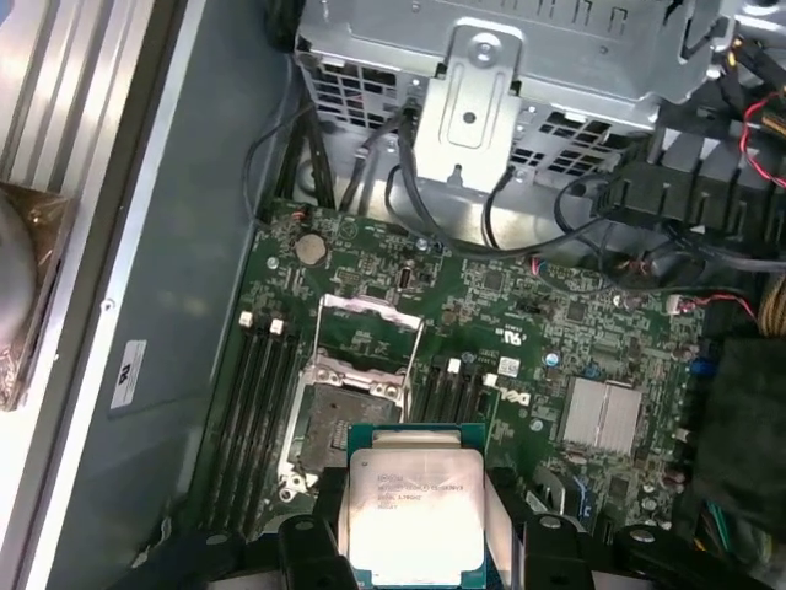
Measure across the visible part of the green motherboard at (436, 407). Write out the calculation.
Physical span: about 30.1 cm
Opposite edges: (223, 358), (669, 462)
Span in the image = sqrt((669 - 223)^2 + (462 - 358)^2) = 458 px
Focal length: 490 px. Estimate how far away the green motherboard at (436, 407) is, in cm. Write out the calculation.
Depth = focal length * physical span / span in the image = 490 * 30.1 / 458 = 32.2 cm
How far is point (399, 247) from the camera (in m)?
0.33
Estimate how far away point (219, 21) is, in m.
0.20
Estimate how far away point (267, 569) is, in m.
0.10
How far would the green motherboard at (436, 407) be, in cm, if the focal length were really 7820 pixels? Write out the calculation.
Depth = focal length * physical span / span in the image = 7820 * 30.1 / 458 = 513.9 cm
